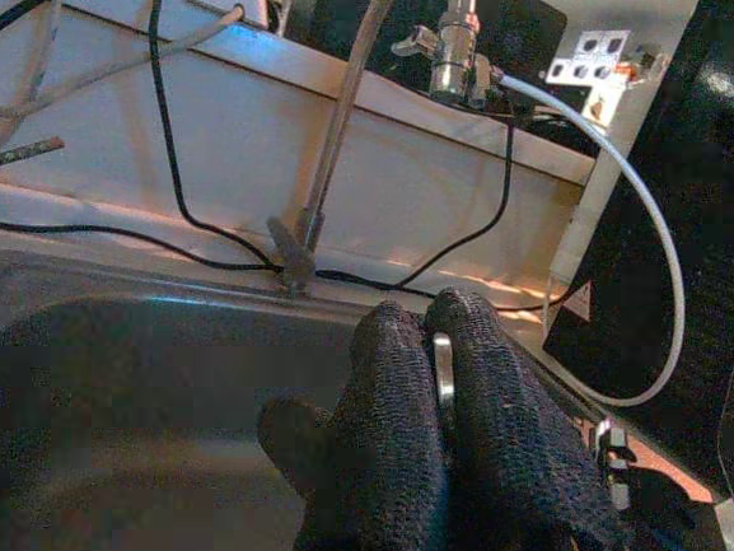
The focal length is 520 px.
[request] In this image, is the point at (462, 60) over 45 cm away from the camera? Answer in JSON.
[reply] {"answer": false}
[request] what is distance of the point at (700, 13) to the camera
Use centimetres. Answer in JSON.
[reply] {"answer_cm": 46.4}
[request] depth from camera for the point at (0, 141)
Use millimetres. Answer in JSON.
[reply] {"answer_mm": 428}
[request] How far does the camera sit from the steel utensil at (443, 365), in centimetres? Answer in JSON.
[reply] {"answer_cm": 7.6}
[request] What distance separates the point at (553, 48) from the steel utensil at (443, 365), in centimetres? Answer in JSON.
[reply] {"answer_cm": 65.9}
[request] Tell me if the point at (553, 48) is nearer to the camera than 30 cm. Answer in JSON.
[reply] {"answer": false}
